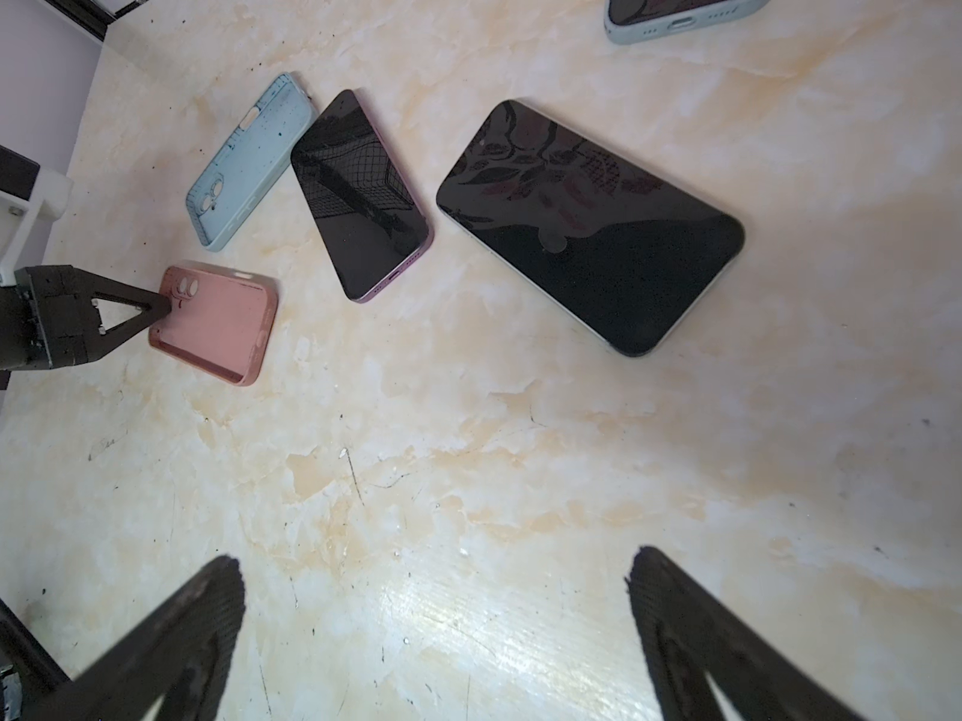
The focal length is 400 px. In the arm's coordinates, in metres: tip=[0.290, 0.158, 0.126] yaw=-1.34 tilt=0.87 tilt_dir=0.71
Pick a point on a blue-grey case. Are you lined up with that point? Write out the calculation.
Blue-grey case: at (252, 158)
Where the gripper would land if lowered vertically: (546, 517)
Offset right in the image ≈ -0.229 m
Offset up in the image ≈ 0.263 m
Image right, in the arm's axes = (cos(yaw), sin(yaw)) = (cos(-1.34), sin(-1.34)) = (0.229, -0.973)
Image up, in the arm's axes = (-sin(yaw), cos(yaw)) = (0.973, 0.229)
Move = offset right * image right + offset up * image up = -0.229 * (0.229, -0.973) + 0.263 * (0.973, 0.229) = (0.203, 0.283) m
Target = tip + move = (0.290, 0.158) + (0.203, 0.283) = (0.493, 0.441) m
Distance to move = sqrt(0.203^2 + 0.283^2) = 0.348 m
Lined up (within 0.02 m)? 0.348 >= 0.02, so no
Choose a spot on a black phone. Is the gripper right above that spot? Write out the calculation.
Black phone: at (621, 244)
Where the gripper would land if lowered vertically: (546, 517)
Offset right in the image ≈ 0.048 m
Offset up in the image ≈ 0.115 m
Image right, in the arm's axes = (cos(yaw), sin(yaw)) = (cos(-1.34), sin(-1.34)) = (0.229, -0.973)
Image up, in the arm's axes = (-sin(yaw), cos(yaw)) = (0.973, 0.229)
Move = offset right * image right + offset up * image up = 0.048 * (0.229, -0.973) + 0.115 * (0.973, 0.229) = (0.123, -0.020) m
Target = tip + move = (0.290, 0.158) + (0.123, -0.020) = (0.413, 0.138) m
Distance to move = sqrt(0.123^2 + (-0.020)^2) = 0.125 m
Lined up (within 0.02 m)? 0.125 >= 0.02, so no
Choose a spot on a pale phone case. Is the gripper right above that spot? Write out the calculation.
Pale phone case: at (212, 331)
Where the gripper would land if lowered vertically: (546, 517)
Offset right in the image ≈ -0.264 m
Offset up in the image ≈ 0.124 m
Image right, in the arm's axes = (cos(yaw), sin(yaw)) = (cos(-1.34), sin(-1.34)) = (0.229, -0.973)
Image up, in the arm's axes = (-sin(yaw), cos(yaw)) = (0.973, 0.229)
Move = offset right * image right + offset up * image up = -0.264 * (0.229, -0.973) + 0.124 * (0.973, 0.229) = (0.060, 0.285) m
Target = tip + move = (0.290, 0.158) + (0.060, 0.285) = (0.350, 0.443) m
Distance to move = sqrt(0.060^2 + 0.285^2) = 0.291 m
Lined up (within 0.02 m)? 0.291 >= 0.02, so no
